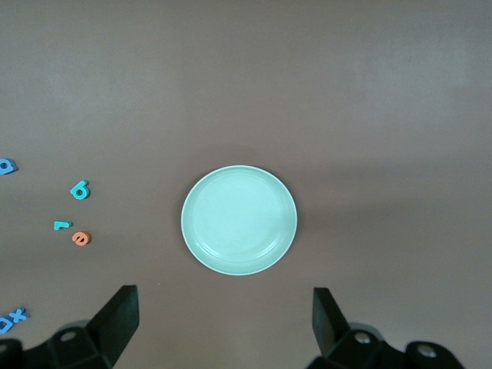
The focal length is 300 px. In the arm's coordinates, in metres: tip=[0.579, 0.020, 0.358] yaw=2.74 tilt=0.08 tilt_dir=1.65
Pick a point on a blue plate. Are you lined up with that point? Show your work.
Blue plate: pixel (240, 214)
Going straight down, the gripper lands at: (231, 181)
Gap right in the image ~ 0.014 m
Gap up in the image ~ -0.060 m
Image right, in the arm's axes = (cos(yaw), sin(yaw)) = (cos(2.74), sin(2.74)) = (-0.920, 0.391)
Image up, in the arm's axes = (-sin(yaw), cos(yaw)) = (-0.391, -0.920)
Move = gap right * image right + gap up * image up = 0.014 * (-0.920, 0.391) + (-0.060) * (-0.391, -0.920) = (0.011, 0.061) m
Target = tip + move = (0.579, 0.020) + (0.011, 0.061) = (0.590, 0.081) m
Distance to move = sqrt(0.011**2 + 0.061**2) = 0.062 m
Lined up (within 0.02 m)? 0.062 >= 0.02, so no
